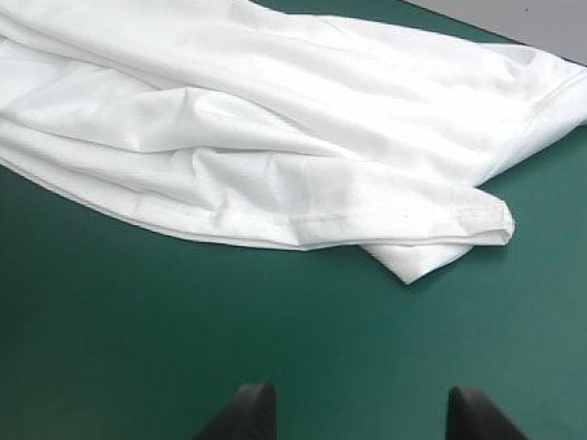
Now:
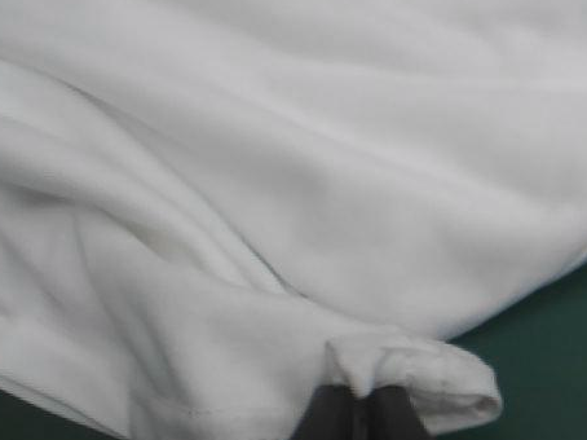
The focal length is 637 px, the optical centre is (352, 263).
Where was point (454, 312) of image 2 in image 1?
[445, 197]
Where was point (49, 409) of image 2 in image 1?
[250, 249]
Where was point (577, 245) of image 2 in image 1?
[496, 168]
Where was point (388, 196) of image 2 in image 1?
[415, 146]
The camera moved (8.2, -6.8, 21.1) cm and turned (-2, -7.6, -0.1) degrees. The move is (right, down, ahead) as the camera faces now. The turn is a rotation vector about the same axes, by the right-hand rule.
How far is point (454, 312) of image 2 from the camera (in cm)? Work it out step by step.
Same point in image 1: (445, 197)
Lens distortion: small
Without the rotation = (445, 197) rotated by (2, 7.6, 0.1) degrees = (534, 172)
Shift in y = 172 - 312 = -140 px
Pixels from centre = 172 - 263 = -91 px
Depth = (focal length · move down - pixels from centre · move ahead) / shift = (637 · (-6.8) - (-91) · 21.1) / (-140) = (-4331.6 - (-1920.1)) / (-140) = -2411.5 / (-140) = 17.2 cm
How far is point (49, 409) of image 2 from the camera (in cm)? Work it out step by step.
Same point in image 1: (250, 249)
Lens distortion: small
Without the rotation = (250, 249) rotated by (2, 7.6, 0.1) degrees = (335, 227)
Shift in x = 335 - 49 = 286 px
Pixels from centre = 335 - 352 = -17 px
Depth = (focal length · move right - pixels from centre · move ahead) / shift = (637 · 8.2 - (-17) · 21.1) / 286 = (5223.4 - (-358.7)) / 286 = 5582.1 / 286 = 19.5 cm
